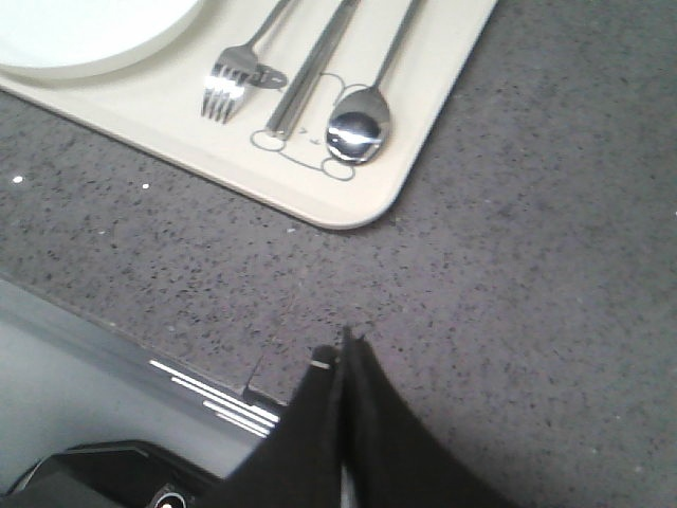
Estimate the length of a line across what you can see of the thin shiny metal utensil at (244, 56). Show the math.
Real size: about 2.1 cm
Opposite edges: (226, 48), (257, 63)
Size in pixels = sqrt((257 - 226)^2 + (63 - 48)^2) = 34 px
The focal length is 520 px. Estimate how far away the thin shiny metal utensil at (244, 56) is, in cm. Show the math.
Depth = focal length * real size / size in pixels = 520 * 2.1 / 34 = 32.1 cm
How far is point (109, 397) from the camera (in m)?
0.940
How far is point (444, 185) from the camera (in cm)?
30.2
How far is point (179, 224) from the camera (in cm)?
28.8
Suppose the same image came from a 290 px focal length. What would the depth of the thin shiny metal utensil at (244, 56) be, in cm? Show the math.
Depth = focal length * real size / size in pixels = 290 * 2.1 / 34 = 17.9 cm
